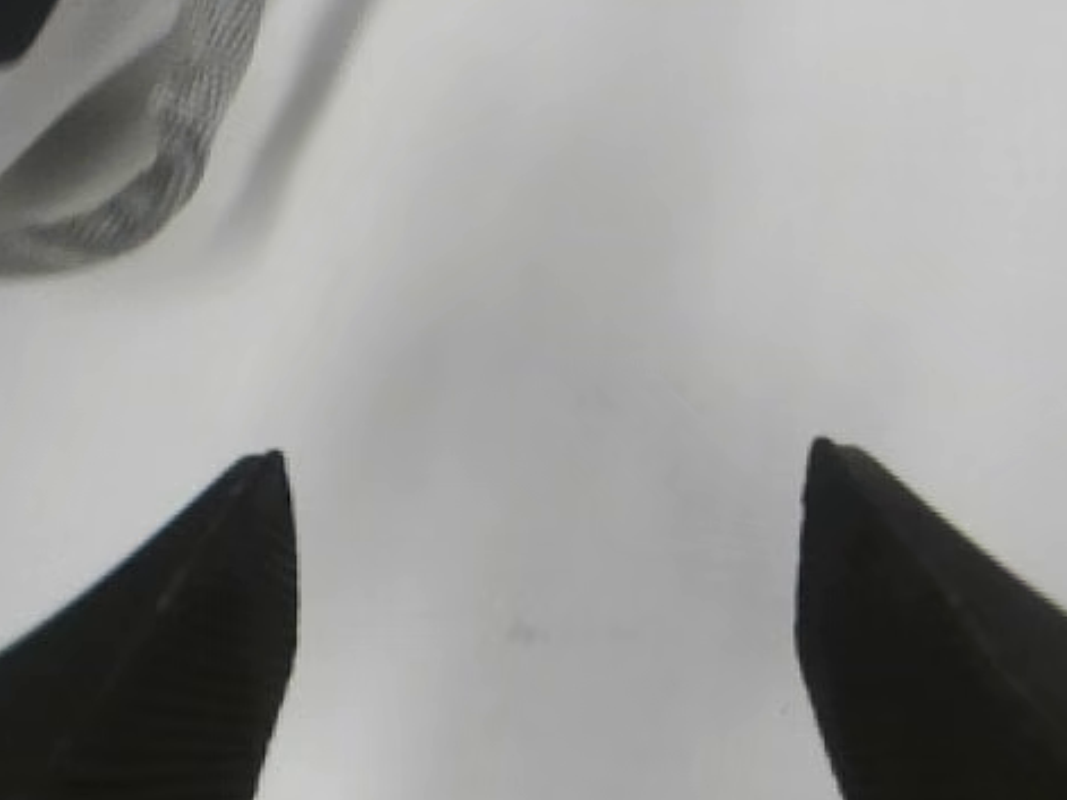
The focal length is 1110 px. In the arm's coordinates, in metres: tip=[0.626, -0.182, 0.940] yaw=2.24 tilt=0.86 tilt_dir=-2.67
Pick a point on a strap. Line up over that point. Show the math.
Strap: at (191, 89)
Spot straight below the gripper: (390, 666)
Gap right in the image: about -0.060 m
Gap up in the image: about 0.152 m
Image right, in the arm's axes = (cos(yaw), sin(yaw)) = (cos(2.24), sin(2.24)) = (-0.620, 0.784)
Image up, in the arm's axes = (-sin(yaw), cos(yaw)) = (-0.784, -0.620)
Move = gap right * image right + gap up * image up = -0.060 * (-0.620, 0.784) + 0.152 * (-0.784, -0.620) = (-0.082, -0.141) m
Target = tip + move = (0.626, -0.182) + (-0.082, -0.141) = (0.544, -0.323) m
Length of the move = sqrt((-0.082)^2 + (-0.141)^2) = 0.163 m
Lined up to begin with (within 0.02 m)? 0.163 >= 0.02, so no
